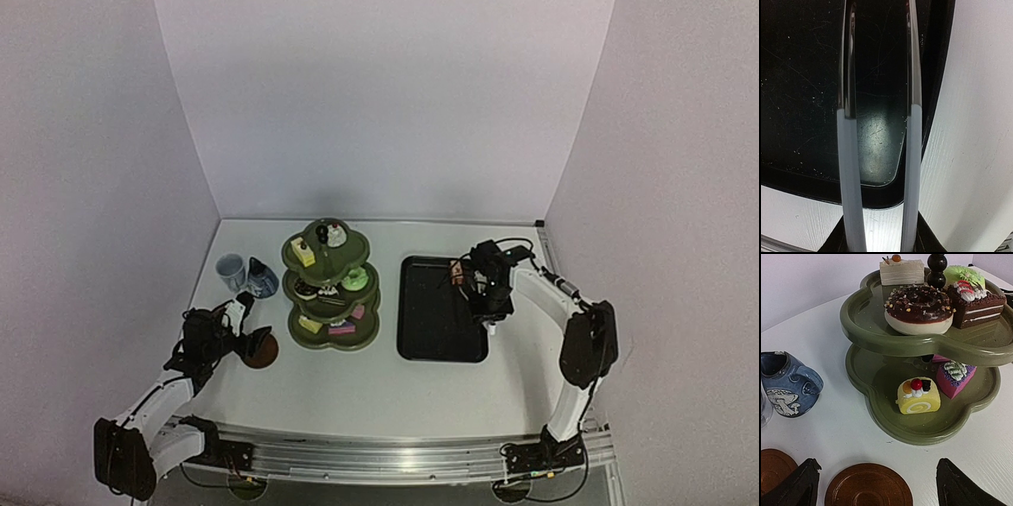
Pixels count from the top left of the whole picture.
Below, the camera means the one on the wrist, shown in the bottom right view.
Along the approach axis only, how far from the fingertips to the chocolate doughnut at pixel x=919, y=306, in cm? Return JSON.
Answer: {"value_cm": 9.5}
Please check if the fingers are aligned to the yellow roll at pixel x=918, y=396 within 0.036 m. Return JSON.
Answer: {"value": false}
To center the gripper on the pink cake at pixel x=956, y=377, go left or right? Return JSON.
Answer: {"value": "right"}
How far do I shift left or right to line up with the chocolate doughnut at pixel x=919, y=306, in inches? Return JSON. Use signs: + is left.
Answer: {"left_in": -1.4}
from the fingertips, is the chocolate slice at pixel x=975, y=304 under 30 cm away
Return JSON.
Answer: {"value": true}
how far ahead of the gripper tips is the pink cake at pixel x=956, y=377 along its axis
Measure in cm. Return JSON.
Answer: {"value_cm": 16.3}
